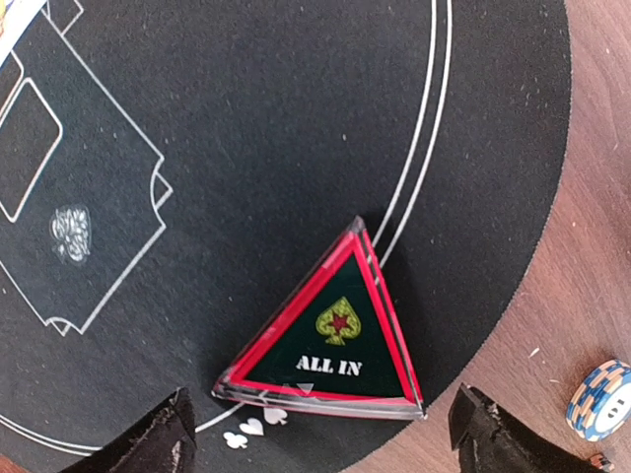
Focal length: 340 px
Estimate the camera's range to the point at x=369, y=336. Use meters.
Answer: That's 0.092 meters.
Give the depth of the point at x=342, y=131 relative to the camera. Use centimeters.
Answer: 8.6 centimeters from the camera.
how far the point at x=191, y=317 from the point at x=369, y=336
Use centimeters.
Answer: Close to 5.4 centimeters.
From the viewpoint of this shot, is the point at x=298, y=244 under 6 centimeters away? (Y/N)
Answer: N
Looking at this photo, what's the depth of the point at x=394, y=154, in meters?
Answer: Roughly 0.087 meters from the viewpoint.
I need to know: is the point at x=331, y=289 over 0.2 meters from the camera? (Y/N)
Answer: N
